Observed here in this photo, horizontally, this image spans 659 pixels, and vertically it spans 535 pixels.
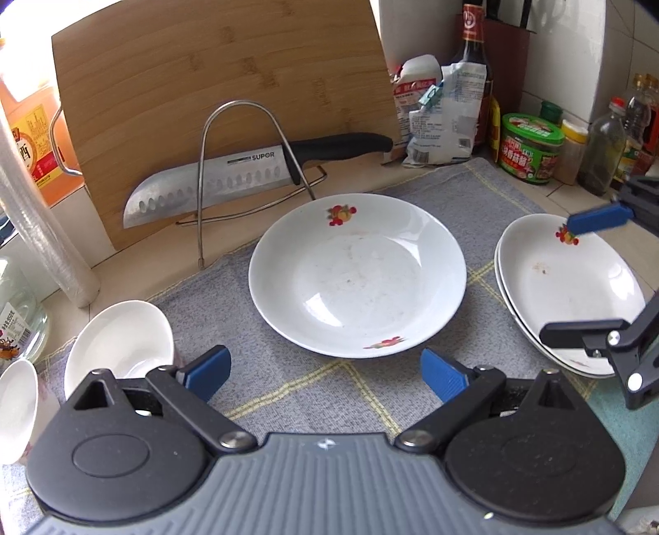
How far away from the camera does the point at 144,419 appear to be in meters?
0.060

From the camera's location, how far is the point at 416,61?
14.13 inches

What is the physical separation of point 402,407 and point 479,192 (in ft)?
0.964

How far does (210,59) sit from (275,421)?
0.319 meters

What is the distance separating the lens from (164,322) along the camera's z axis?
195 mm

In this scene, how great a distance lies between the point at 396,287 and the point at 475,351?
0.290 feet

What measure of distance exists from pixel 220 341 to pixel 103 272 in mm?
222

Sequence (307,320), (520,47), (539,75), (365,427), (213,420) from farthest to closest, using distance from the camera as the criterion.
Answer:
(539,75), (520,47), (307,320), (365,427), (213,420)

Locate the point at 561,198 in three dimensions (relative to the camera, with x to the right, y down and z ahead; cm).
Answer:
(34.8, -11.4, 34.8)

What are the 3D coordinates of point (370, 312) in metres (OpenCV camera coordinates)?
(0.036, 0.030, 0.248)

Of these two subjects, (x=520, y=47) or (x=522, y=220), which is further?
(x=520, y=47)

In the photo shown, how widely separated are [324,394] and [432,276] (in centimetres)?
13.4

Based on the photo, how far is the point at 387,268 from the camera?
277 millimetres

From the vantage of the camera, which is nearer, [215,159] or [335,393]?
[335,393]

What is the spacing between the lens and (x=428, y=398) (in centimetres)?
19.9

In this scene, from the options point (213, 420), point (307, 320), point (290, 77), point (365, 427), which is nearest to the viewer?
point (213, 420)

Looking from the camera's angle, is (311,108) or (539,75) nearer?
(311,108)

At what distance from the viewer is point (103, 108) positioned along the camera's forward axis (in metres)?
0.195

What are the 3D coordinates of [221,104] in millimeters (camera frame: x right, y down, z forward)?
(-101, -164, 250)

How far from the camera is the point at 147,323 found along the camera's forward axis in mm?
211

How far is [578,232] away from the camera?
175 millimetres

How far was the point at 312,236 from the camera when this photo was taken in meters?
0.303

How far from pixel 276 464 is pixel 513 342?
23.7 cm
